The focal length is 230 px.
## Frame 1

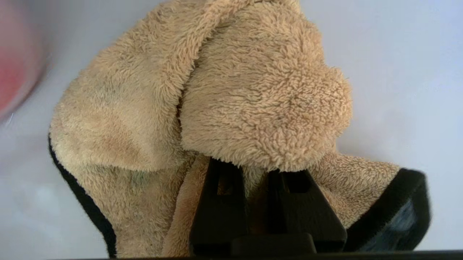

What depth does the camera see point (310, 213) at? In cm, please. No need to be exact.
7cm
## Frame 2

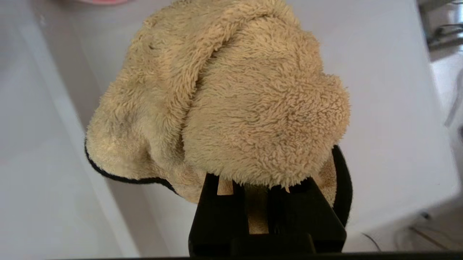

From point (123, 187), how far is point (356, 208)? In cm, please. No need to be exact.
27cm
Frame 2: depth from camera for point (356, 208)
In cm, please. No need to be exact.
29cm
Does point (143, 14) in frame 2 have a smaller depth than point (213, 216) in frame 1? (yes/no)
no
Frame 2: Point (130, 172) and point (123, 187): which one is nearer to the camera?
point (130, 172)
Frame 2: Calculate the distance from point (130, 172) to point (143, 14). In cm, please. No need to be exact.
21cm
